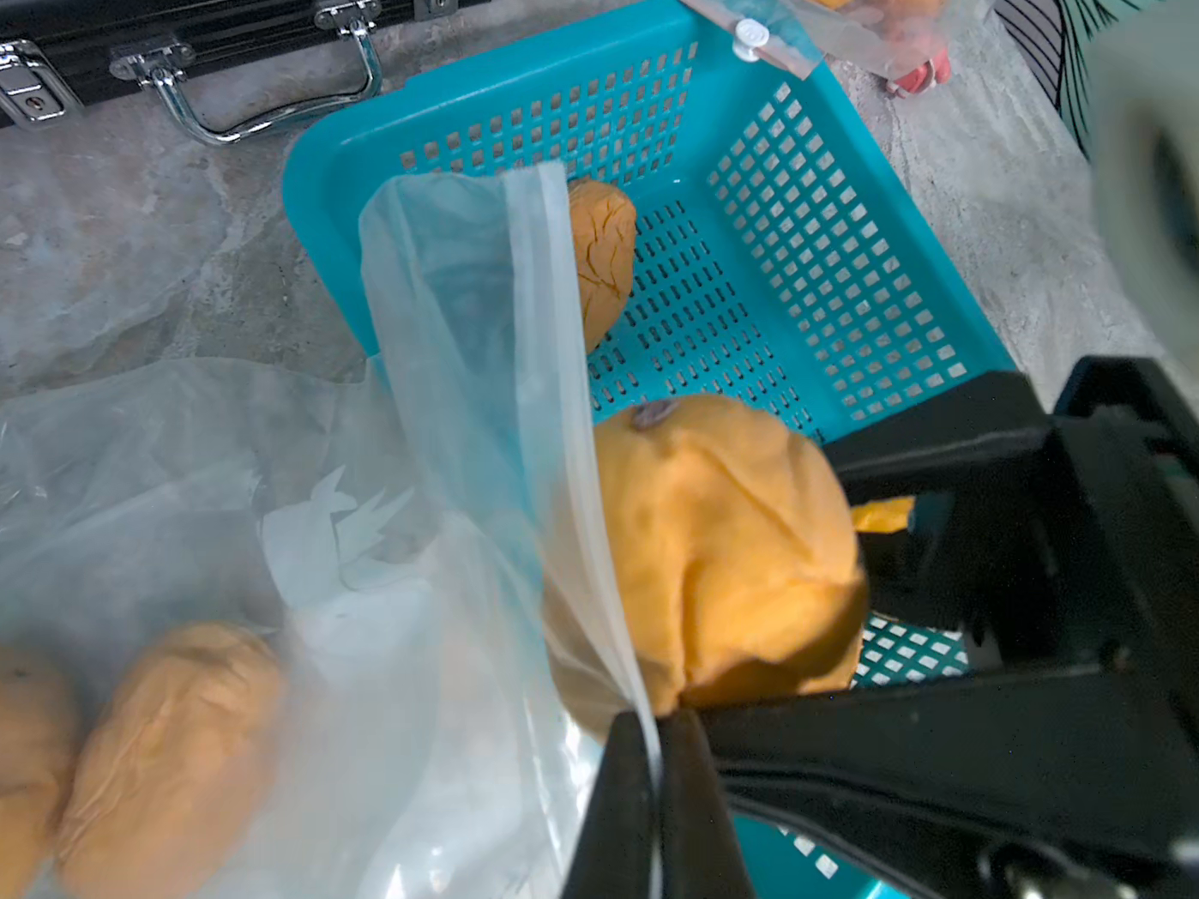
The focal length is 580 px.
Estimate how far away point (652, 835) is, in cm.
7.0
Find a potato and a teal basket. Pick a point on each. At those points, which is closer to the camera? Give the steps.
Potato: at (175, 769), depth ≈ 21.9 cm
Teal basket: at (798, 304), depth ≈ 36.8 cm
Depths: 21.9 < 36.8
Closer: potato
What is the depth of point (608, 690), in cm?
9.7
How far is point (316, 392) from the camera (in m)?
0.295
